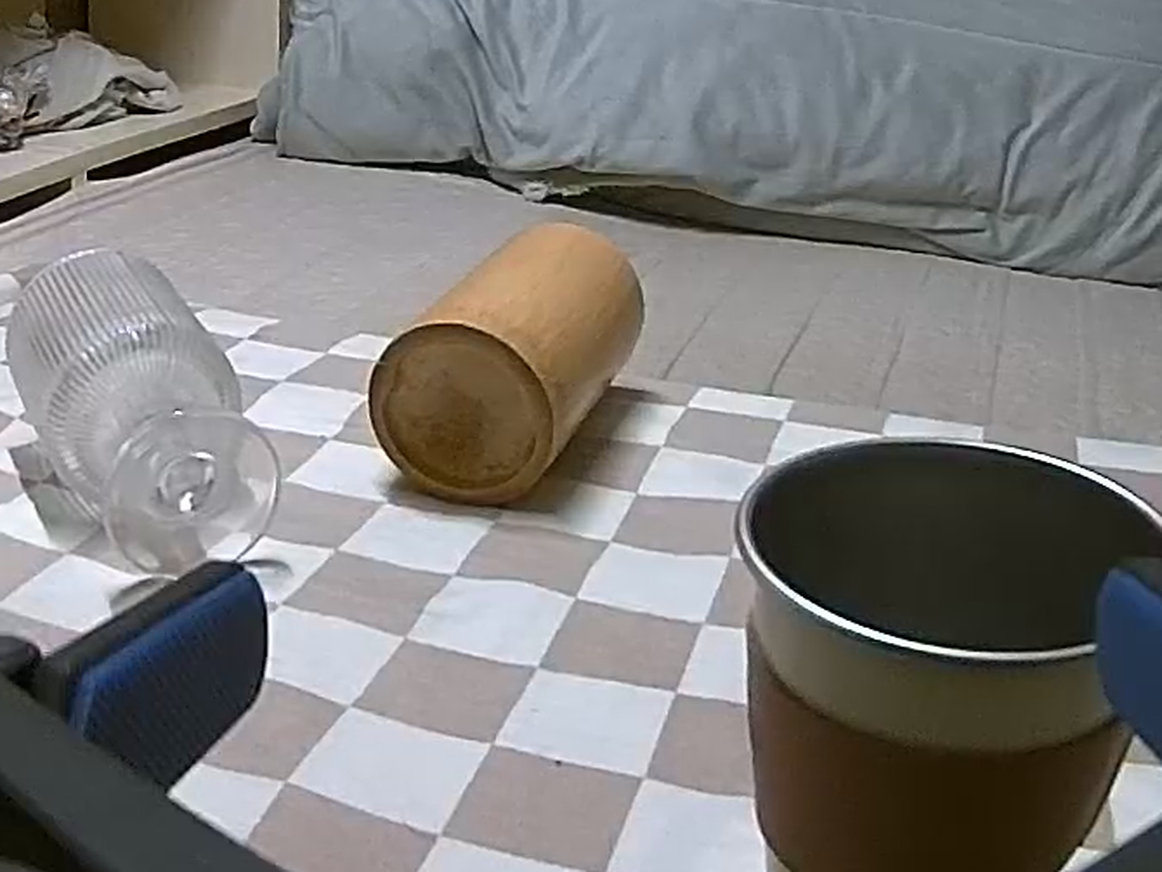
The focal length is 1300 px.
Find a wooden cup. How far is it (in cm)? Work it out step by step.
Location: (476, 397)
Endpoints: (444, 295), (577, 427)
Size in the image = sqrt((577 - 444)**2 + (427 - 295)**2) = 187 px
True size ~ 6.5 cm
Depth = focal length * true size / size in the image = 1300 * 6.5 / 187 = 45.2 cm
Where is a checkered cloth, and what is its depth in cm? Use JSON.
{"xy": [495, 711], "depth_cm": 33.6}
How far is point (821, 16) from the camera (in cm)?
114.4
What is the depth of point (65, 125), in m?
1.040
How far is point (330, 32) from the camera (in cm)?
116.0
